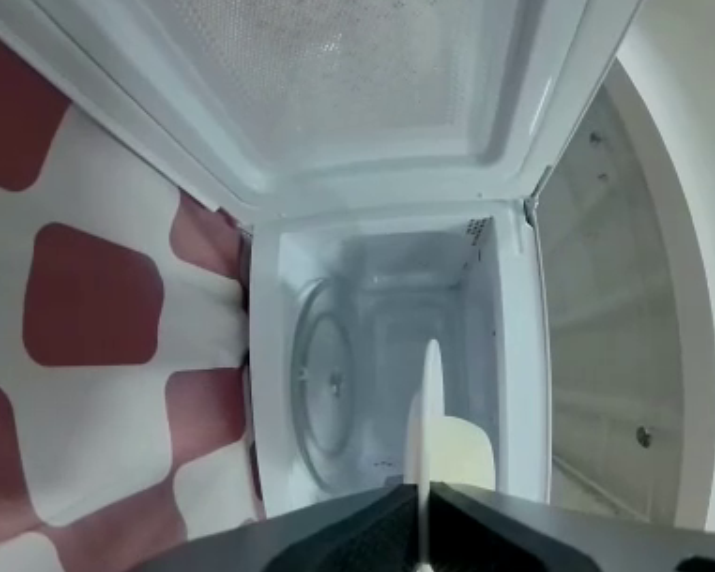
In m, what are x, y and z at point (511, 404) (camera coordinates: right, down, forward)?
(0.109, 0.083, 0.171)

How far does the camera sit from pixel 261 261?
0.24 meters

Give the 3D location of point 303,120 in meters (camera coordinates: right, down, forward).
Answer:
(-0.032, -0.092, 0.156)

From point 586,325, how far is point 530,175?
4.23m

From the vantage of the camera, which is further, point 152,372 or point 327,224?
point 327,224

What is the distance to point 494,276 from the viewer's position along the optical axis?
0.684 ft

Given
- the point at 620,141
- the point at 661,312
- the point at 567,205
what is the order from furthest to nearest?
the point at 567,205
the point at 620,141
the point at 661,312

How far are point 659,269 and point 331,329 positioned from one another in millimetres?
3160

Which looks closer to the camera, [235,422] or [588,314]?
[235,422]

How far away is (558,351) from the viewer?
12.557 ft

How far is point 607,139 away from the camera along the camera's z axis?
238.2 cm

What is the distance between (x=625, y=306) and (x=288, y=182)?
143.87 inches

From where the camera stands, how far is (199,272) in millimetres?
216

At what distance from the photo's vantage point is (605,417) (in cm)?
245.5

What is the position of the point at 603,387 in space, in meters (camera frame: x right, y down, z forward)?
(3.080, 1.174, 2.594)

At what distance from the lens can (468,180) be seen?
182 mm

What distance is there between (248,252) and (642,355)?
3472 millimetres

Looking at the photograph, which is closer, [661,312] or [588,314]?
[661,312]

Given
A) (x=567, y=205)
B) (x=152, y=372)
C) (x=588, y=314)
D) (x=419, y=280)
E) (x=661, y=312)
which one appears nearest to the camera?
(x=152, y=372)

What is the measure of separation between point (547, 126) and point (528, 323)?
0.13 m

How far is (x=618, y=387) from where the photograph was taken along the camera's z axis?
2.30m

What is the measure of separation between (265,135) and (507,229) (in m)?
0.18

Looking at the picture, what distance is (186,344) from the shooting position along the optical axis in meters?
0.19
